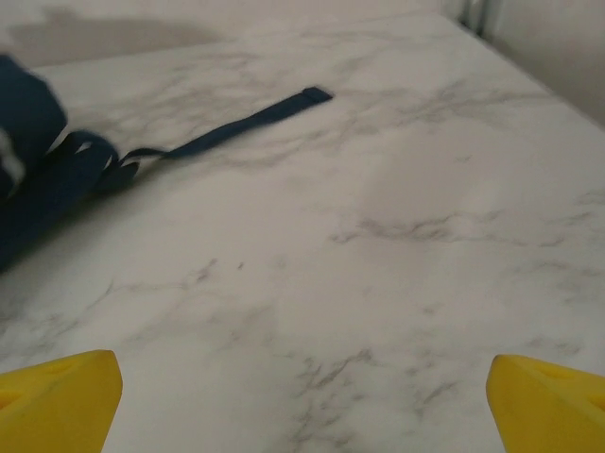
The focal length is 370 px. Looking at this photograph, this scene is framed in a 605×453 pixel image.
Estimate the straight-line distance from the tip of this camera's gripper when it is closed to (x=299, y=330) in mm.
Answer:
73

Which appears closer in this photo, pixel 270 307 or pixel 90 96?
pixel 270 307

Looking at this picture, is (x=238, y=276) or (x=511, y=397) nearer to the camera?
(x=511, y=397)

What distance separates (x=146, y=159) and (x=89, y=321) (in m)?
0.135

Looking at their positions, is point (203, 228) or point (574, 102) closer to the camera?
point (203, 228)

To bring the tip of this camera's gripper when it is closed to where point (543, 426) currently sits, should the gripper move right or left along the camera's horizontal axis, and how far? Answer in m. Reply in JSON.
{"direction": "right", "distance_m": 0.047}

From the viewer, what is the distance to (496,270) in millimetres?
179

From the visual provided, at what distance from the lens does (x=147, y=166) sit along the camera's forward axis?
26.5 centimetres

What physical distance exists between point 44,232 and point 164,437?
0.511 feet

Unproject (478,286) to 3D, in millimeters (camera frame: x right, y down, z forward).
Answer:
(83, 27, 174)

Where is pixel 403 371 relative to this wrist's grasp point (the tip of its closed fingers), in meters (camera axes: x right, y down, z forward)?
(0.040, 0.021, 0.056)

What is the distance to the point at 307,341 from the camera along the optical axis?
16.2cm

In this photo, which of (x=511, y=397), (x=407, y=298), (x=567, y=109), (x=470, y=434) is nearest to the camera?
(x=511, y=397)

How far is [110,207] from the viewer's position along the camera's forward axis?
0.776 ft

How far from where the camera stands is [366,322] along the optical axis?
166 mm

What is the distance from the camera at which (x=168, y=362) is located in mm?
160

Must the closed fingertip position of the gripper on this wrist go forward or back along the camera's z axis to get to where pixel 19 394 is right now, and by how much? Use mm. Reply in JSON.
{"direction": "back", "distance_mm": 24}

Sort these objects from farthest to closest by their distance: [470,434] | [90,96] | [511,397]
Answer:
1. [90,96]
2. [470,434]
3. [511,397]

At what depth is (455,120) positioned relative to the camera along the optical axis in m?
0.275

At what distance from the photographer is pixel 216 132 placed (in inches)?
11.03

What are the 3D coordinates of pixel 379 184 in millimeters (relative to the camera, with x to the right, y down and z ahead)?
(48, -28, 231)

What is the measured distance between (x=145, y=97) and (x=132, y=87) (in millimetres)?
31

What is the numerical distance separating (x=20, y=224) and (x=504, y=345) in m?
0.248

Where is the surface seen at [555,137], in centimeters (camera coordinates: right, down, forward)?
(17.2, -6.3, 25.0)

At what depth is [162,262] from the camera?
20.0 cm

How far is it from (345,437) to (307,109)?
0.242 meters

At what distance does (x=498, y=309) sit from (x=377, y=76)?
0.798 ft
